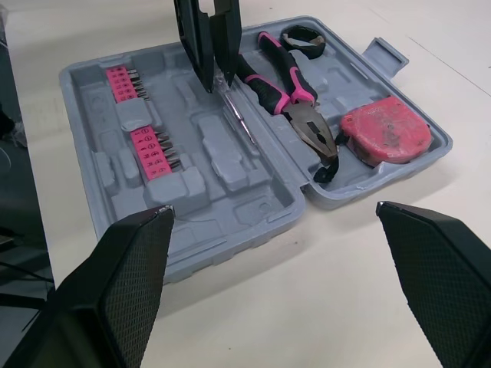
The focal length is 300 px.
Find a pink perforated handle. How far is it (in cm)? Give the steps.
Position in the image: (154, 162)
Edges: (139, 157), (160, 148)
Size in the image = sqrt((160 - 139)^2 + (157 - 148)^2) = 23 px
Real size: about 1.5 cm
Distance = focal length * real size / size in the image = 300 * 1.5 / 23 = 19.6 cm
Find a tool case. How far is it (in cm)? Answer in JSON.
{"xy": [238, 191], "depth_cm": 19.2}
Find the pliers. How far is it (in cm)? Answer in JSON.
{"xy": [295, 103], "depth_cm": 24.1}
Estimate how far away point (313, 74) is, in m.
0.261
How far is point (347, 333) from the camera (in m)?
0.160
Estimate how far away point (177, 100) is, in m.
0.243
